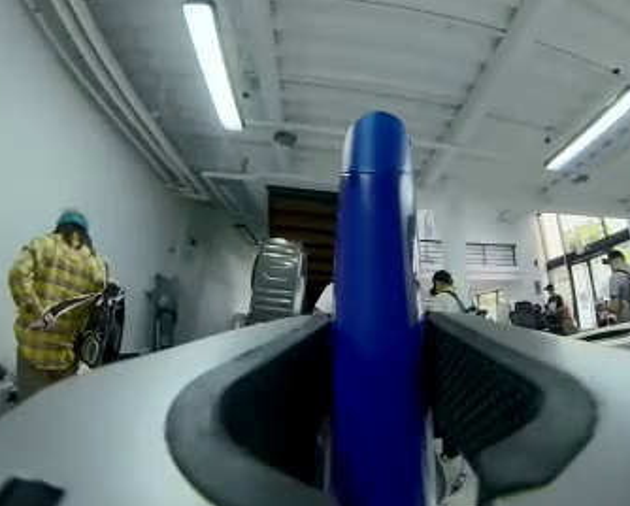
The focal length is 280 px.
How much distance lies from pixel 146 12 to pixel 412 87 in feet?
7.13

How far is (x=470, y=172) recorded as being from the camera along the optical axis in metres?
2.99

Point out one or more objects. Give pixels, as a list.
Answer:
- blue bottle (381, 357)

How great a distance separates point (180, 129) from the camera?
2980 millimetres

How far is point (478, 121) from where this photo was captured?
189.7 centimetres

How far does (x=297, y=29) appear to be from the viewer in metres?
1.58

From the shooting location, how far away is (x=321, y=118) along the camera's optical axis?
8.171 ft

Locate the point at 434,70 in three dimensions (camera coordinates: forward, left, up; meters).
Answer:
(1.707, -0.874, 1.350)

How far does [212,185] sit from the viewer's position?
3.67 m

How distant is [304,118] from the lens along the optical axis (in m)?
2.53

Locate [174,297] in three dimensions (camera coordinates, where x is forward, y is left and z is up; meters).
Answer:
(4.058, 1.969, -0.671)

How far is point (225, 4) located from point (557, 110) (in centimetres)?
287.6

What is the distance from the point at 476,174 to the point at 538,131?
1011 mm

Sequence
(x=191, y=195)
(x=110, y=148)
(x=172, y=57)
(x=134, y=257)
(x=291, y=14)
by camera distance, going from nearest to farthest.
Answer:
(x=291, y=14), (x=172, y=57), (x=110, y=148), (x=134, y=257), (x=191, y=195)

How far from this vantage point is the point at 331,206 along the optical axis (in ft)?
12.95

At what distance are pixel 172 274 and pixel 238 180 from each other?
1764 mm

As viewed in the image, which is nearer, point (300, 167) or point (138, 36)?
point (138, 36)

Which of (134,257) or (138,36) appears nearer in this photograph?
(138,36)
